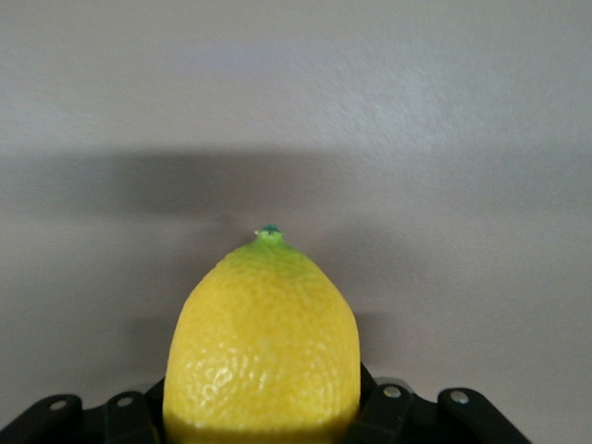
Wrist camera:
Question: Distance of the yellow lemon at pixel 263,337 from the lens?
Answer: roughly 9.5 cm

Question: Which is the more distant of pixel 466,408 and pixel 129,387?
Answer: pixel 129,387

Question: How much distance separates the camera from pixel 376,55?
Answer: roughly 15.1 cm

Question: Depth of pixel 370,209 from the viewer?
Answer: roughly 16.4 cm

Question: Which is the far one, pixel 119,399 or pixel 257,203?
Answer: pixel 257,203

